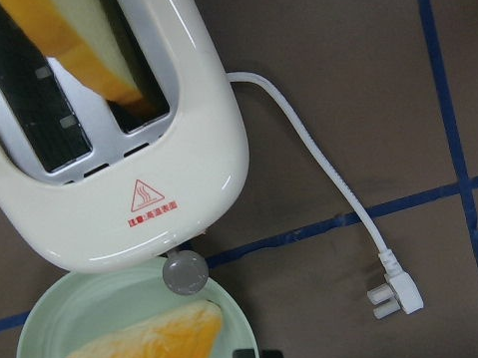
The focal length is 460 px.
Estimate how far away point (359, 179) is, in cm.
37.9
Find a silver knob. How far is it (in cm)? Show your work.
Position in the image: (186, 271)
Edges: (163, 272), (208, 272)
Span in the image = 208 − 163 = 45 px
Physical span ≈ 2.4 cm
Depth = focal length × physical span ÷ span in the image = 460 × 2.4 ÷ 45 = 24.5 cm
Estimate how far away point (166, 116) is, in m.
0.220
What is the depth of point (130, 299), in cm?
38.3
